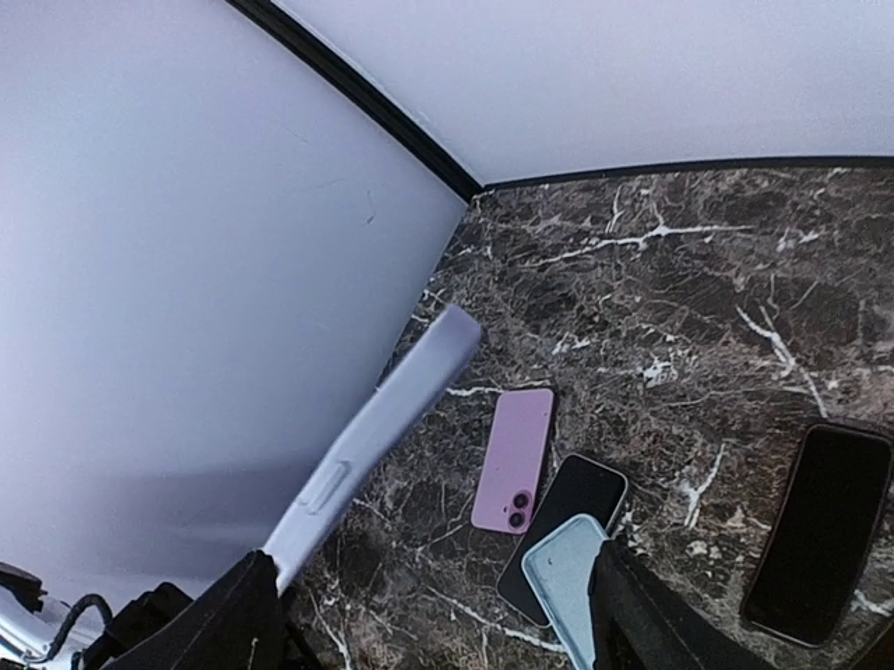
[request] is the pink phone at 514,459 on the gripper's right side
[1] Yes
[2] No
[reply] [1]
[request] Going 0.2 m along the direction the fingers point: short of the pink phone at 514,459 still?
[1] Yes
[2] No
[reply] [1]
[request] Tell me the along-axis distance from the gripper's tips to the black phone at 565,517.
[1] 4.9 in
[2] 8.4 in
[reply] [2]
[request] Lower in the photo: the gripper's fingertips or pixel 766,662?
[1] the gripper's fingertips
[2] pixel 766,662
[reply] [2]
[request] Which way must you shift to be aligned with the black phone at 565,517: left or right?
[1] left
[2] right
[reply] [2]
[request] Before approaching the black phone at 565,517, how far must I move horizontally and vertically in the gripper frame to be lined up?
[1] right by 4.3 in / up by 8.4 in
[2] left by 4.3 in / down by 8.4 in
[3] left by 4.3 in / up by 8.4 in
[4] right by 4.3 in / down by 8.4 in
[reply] [4]
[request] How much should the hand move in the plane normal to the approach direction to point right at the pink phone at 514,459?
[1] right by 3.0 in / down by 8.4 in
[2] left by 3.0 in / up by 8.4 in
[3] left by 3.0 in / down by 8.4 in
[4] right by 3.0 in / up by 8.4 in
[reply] [1]
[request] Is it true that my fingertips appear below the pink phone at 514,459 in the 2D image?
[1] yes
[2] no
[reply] [1]
